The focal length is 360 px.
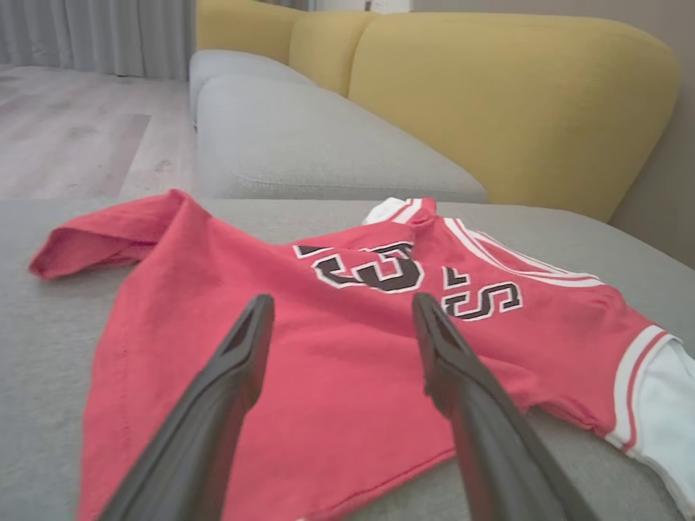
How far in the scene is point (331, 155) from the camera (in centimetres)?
66.1

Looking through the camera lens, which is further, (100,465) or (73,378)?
(73,378)

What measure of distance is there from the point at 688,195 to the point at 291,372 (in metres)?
0.937

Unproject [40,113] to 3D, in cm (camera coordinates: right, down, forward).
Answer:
(-151.5, -72.7, 168.7)

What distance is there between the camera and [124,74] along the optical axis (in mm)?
2919

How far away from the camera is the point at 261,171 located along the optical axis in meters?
0.579

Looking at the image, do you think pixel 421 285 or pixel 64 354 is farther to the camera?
pixel 421 285

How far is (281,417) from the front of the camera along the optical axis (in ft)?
0.544

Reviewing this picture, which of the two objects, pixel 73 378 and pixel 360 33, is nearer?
pixel 73 378

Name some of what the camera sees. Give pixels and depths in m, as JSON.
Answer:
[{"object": "yellow backrest", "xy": [514, 100], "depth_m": 0.758}]

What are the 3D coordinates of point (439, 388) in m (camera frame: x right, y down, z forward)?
(0.021, 0.029, 0.080)

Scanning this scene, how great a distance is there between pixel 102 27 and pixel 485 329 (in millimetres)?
3696

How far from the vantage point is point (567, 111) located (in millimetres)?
665

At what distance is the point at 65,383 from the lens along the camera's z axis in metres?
0.162

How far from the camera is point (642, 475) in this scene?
0.186m

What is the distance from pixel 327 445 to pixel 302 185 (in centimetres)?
47.6

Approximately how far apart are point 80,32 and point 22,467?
371.1 centimetres

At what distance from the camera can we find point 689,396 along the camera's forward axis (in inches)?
9.13
